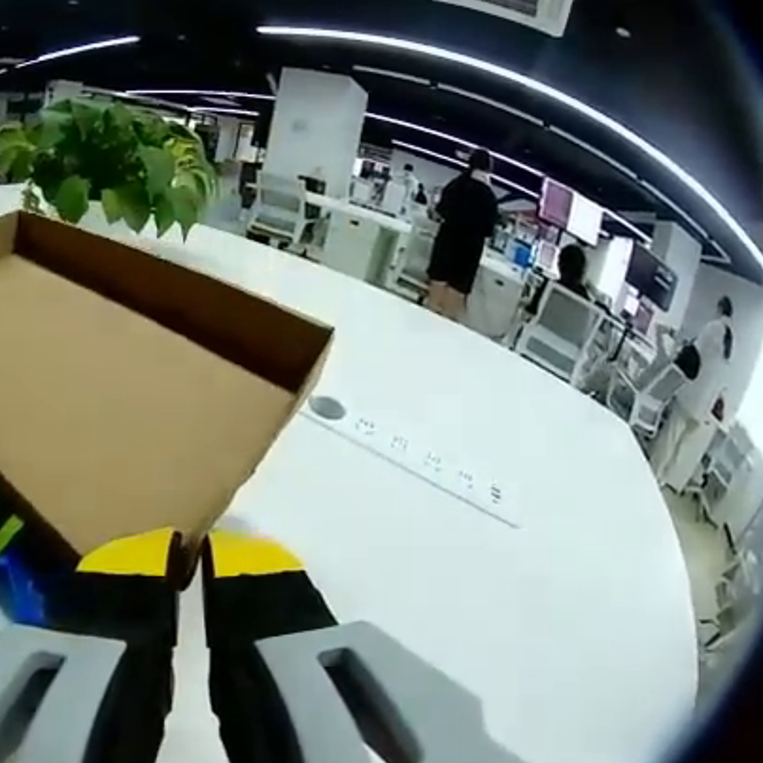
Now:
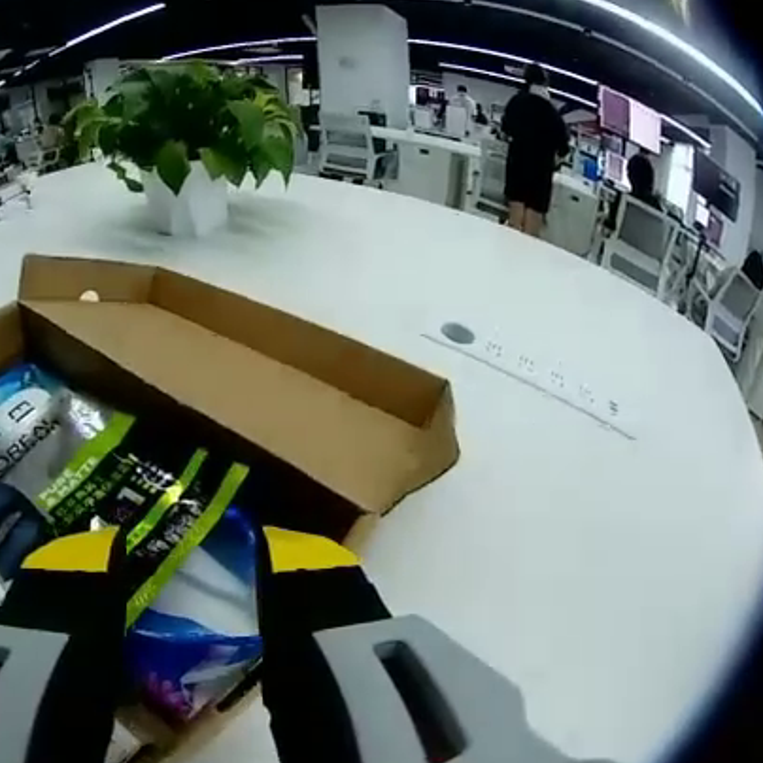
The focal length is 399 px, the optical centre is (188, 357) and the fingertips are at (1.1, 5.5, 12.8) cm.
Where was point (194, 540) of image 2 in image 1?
out of view
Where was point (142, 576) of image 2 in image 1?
out of view
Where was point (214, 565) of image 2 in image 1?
out of view
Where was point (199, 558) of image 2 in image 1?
out of view
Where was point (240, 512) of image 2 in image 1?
[9, 561]
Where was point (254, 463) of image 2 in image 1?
[27, 520]
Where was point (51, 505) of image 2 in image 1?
out of view
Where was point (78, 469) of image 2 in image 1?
out of view
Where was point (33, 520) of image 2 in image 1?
out of view
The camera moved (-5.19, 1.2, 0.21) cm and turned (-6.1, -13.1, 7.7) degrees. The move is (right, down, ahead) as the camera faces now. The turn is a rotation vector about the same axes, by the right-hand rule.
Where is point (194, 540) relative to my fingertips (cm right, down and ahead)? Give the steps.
Same point in image 1: out of view, so can't triangulate
Estimated depth ~ 15.4 cm
Right of the camera ~ 0.3 cm
Down from the camera ~ 7.7 cm
From the fingertips = (right, down, depth) - fingertips = (0.3, 7.7, 15.4) - (1.1, 5.5, 12.8) = (-0.8, 2.2, 2.6) cm
Is that point where the fingertips would close? no
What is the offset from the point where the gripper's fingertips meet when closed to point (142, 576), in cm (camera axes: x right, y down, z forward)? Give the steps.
Same point in image 1: out of view, so can't triangulate
Estimated depth ~ 14.7 cm
Right of the camera ~ -1.9 cm
Down from the camera ~ 9.1 cm
From the fingertips = (right, down, depth) - fingertips = (-1.9, 9.1, 14.7) - (1.1, 5.5, 12.8) = (-3.0, 3.6, 1.9) cm
Is that point where the fingertips would close? no
